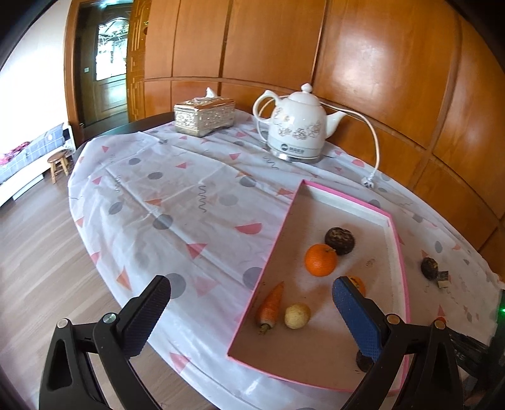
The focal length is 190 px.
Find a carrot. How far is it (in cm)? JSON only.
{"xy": [270, 304], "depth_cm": 17.3}
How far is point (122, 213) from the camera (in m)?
0.260
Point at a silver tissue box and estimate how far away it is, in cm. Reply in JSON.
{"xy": [204, 115], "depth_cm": 49.1}
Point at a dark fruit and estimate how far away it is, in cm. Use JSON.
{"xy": [339, 241], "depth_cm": 24.2}
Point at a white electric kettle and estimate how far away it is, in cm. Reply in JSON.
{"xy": [297, 126], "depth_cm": 40.4}
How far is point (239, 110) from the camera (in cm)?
65.6
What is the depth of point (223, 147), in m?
0.467
